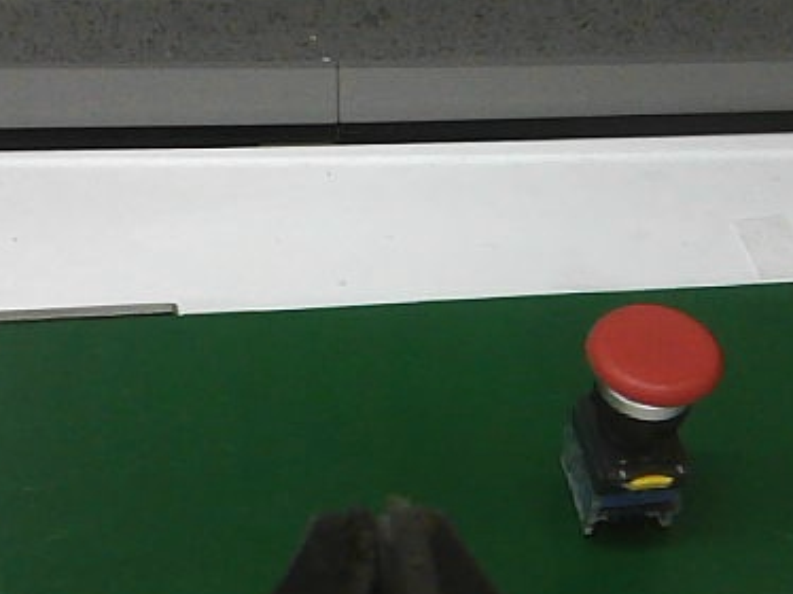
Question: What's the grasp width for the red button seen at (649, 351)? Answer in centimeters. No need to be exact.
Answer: For the red button seen at (649, 351), the width is 4 cm.

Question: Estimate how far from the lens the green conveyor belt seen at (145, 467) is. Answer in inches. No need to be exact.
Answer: Measured from the camera, the green conveyor belt seen at (145, 467) is 14 in away.

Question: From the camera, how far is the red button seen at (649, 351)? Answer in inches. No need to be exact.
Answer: The camera sees the red button seen at (649, 351) at a depth of 12 in.

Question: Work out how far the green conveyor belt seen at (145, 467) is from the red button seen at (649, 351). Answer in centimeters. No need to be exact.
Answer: A straight line from the green conveyor belt seen at (145, 467) to the red button seen at (649, 351) would be 18 cm long.

